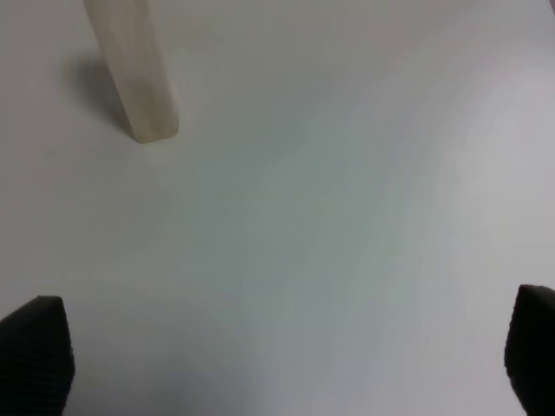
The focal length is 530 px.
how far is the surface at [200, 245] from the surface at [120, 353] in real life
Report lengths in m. 0.090m
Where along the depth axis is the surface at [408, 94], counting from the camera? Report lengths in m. 0.481m
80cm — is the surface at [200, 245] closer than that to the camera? Yep
